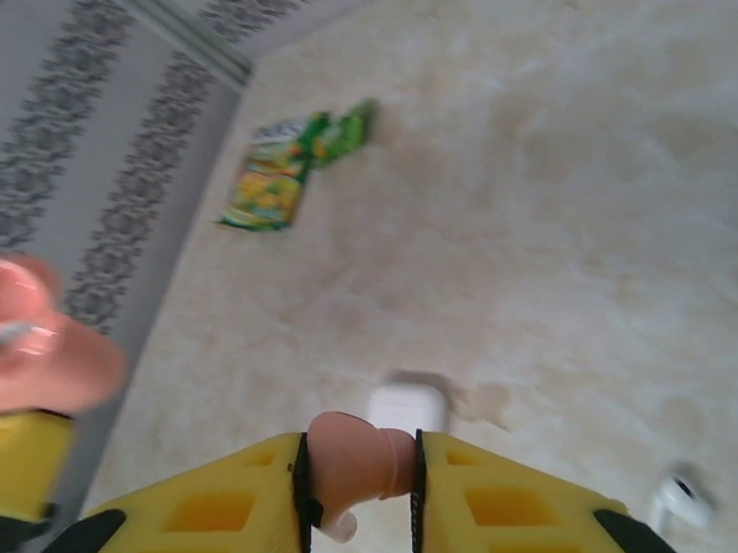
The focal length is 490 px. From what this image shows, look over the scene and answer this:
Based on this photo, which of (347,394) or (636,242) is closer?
(636,242)

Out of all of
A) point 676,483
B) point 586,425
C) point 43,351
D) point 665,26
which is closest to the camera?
point 43,351

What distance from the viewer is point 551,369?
28.5 centimetres

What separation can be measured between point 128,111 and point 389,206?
472mm

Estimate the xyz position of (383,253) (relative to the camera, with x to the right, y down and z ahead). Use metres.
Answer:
(0.012, -0.019, 0.414)

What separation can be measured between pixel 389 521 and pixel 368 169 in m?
0.304

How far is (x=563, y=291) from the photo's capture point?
0.297 meters

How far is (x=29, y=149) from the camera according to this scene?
0.598 metres

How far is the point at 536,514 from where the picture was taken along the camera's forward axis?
0.068 meters

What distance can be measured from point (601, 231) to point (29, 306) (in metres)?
0.289

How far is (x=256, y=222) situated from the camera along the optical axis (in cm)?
53.3

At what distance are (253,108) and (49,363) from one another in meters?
0.628

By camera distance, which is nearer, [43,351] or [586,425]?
[43,351]

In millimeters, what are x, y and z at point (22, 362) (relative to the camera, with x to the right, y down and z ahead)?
(-107, 27, 146)

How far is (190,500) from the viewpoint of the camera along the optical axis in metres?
0.068

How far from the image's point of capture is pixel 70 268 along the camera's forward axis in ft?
2.093

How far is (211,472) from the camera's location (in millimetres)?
74
